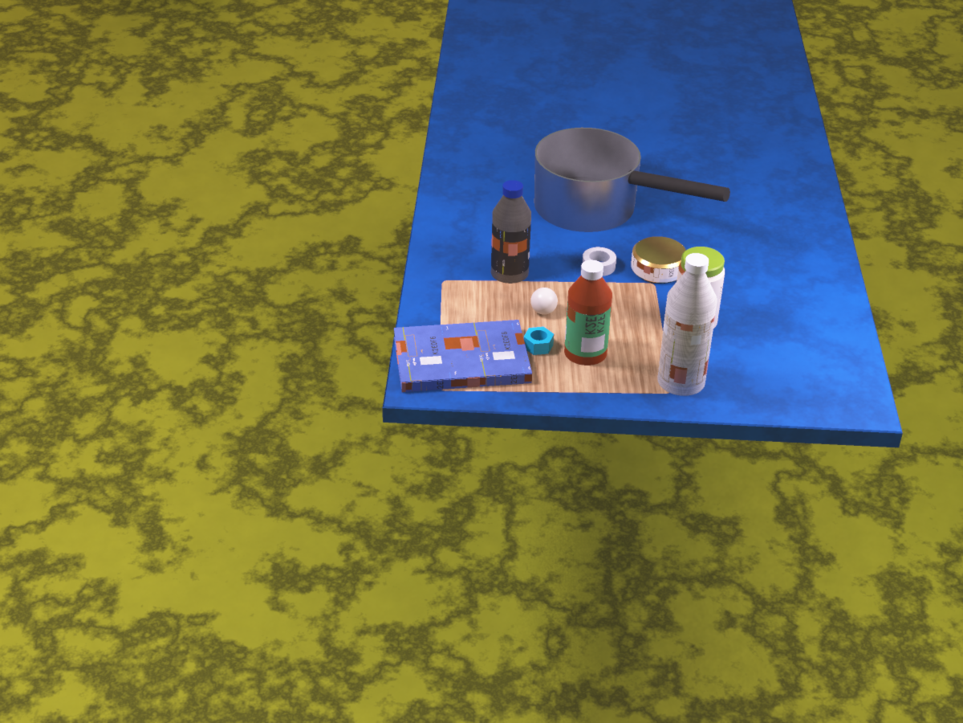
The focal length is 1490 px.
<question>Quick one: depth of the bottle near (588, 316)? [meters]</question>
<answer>2.06 meters</answer>
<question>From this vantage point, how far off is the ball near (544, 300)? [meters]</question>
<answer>2.18 meters</answer>
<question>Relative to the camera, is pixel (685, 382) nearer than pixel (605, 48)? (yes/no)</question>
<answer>yes</answer>
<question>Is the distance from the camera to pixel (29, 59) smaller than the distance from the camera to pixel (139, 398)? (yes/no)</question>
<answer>no</answer>
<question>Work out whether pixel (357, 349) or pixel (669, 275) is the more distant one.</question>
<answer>pixel (357, 349)</answer>
